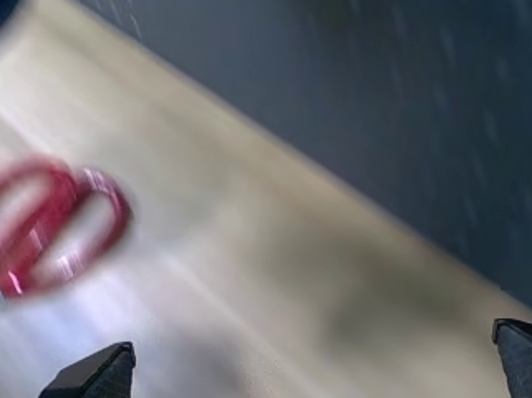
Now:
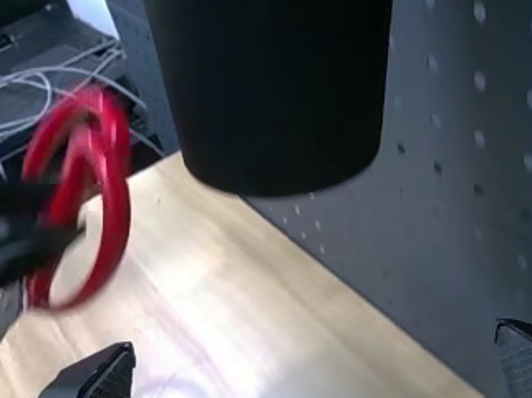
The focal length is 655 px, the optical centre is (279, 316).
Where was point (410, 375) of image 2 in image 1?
[227, 138]
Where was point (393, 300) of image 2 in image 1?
[207, 64]
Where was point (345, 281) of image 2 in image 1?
[161, 55]
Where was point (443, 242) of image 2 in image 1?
out of view
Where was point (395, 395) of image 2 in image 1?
[213, 157]
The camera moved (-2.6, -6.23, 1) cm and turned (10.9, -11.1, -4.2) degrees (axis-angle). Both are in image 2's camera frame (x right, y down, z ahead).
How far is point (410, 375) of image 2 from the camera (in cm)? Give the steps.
Match in image 1: (227, 138)
Lens distortion: small
Without the rotation = (227, 138) rotated by (-10.9, 11.1, 4.2) degrees = (363, 268)
Disparity in y = 268 − 375 = -107 px
Pixels from centre = 268 − 316 = -48 px
Depth = (focal length × move down − pixels from centre × move ahead) ÷ disparity = (655 × (-6.23) − (-48) × 1) ÷ (-107) = (-4080.65 − (-48)) ÷ (-107) = -4032.65 ÷ (-107) = 37.7 cm
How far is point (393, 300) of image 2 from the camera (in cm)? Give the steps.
Match in image 1: (207, 64)
Lens distortion: small
Without the rotation = (207, 64) rotated by (-10.9, 11.1, 4.2) degrees = (348, 199)
Disparity in y = 199 − 300 = -101 px
Pixels from centre = 199 − 316 = -117 px
Depth = (focal length × move down − pixels from centre × move ahead) ÷ disparity = (655 × (-6.23) − (-117) × 1) ÷ (-101) = (-4080.65 − (-117)) ÷ (-101) = -3963.65 ÷ (-101) = 39.2 cm
